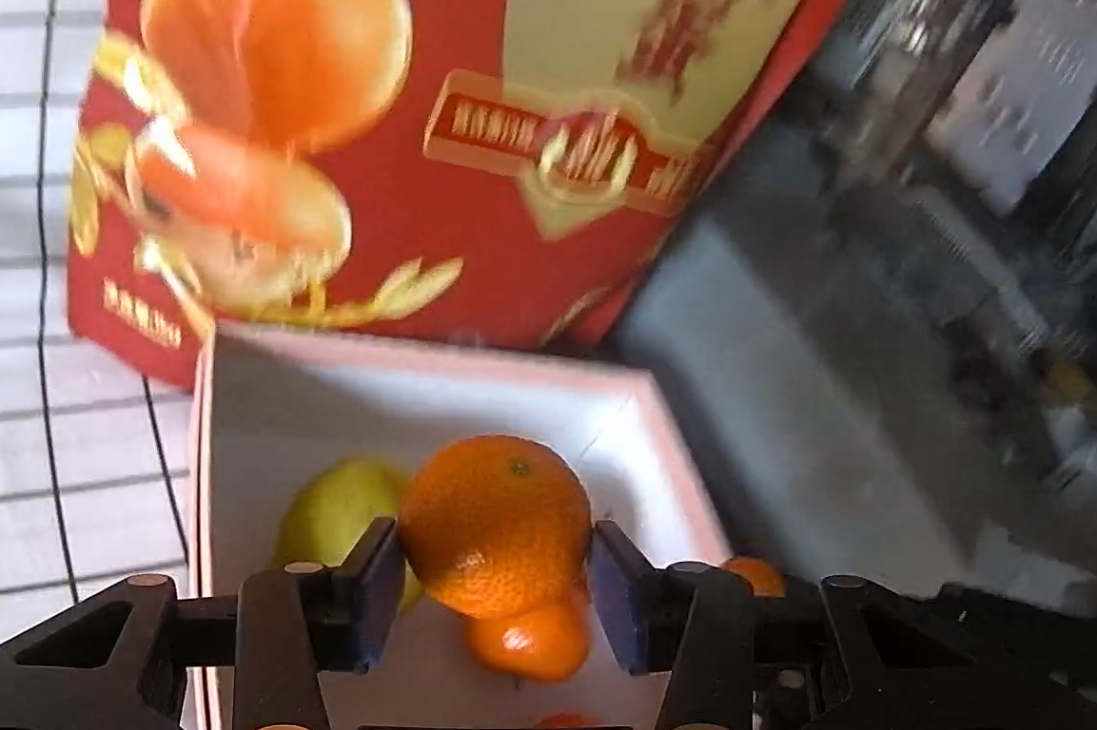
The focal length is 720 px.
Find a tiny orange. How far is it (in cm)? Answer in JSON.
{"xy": [544, 643], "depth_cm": 24.1}
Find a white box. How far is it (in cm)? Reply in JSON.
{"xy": [296, 403], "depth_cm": 27.1}
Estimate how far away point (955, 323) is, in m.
0.279
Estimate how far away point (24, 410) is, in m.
0.252
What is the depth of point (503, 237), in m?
0.257
